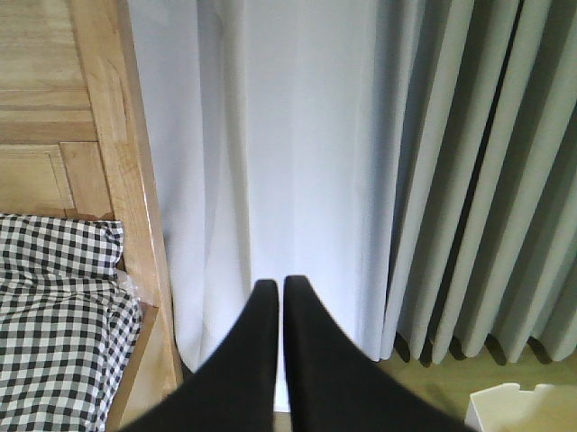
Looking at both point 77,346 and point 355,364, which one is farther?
point 77,346

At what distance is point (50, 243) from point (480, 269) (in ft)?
3.20

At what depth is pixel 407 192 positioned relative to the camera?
3.240 feet

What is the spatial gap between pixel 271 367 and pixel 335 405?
0.02 meters

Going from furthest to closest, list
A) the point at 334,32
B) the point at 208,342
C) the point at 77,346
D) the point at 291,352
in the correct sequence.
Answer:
1. the point at 208,342
2. the point at 334,32
3. the point at 77,346
4. the point at 291,352

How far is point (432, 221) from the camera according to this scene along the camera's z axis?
1069 millimetres

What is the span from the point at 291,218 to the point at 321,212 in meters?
0.06

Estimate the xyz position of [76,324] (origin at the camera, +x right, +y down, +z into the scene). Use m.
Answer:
(-0.290, 0.182, 0.645)

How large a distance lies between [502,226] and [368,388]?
1.11 meters

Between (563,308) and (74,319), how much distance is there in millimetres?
1186

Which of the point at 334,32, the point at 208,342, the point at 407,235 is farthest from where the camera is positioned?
the point at 407,235

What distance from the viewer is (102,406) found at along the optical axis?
24.75 inches

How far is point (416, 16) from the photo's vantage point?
2.602 feet

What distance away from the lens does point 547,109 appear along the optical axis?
899 mm

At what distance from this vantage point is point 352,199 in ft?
2.85

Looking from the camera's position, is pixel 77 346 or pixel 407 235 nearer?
pixel 77 346

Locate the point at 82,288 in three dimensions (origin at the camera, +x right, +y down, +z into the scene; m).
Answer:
(-0.321, 0.148, 0.737)

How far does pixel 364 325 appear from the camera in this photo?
117.6 cm

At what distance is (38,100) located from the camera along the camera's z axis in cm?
69.4

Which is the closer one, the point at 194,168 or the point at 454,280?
the point at 194,168

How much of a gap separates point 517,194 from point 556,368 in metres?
0.61

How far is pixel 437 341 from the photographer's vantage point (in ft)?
3.90

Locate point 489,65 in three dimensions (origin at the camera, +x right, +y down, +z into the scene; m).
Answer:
(0.395, -0.250, 0.847)
